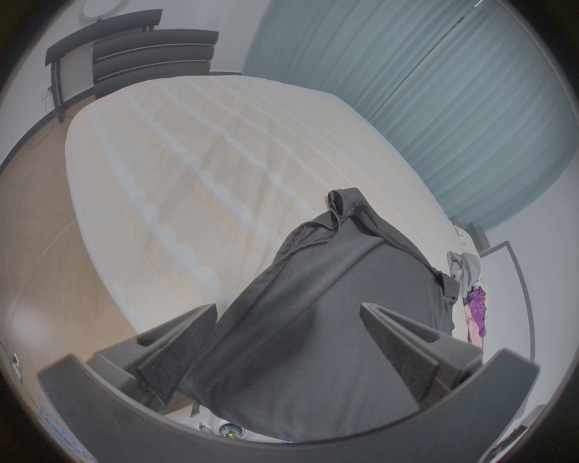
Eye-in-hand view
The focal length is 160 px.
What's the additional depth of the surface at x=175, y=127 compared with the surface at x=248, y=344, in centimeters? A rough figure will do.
7
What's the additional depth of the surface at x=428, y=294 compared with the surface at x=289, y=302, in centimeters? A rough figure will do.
14
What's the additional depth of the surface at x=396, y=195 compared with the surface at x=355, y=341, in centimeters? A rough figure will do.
26
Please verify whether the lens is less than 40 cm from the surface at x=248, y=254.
Yep.
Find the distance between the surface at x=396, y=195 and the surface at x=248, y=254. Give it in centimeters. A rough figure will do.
47
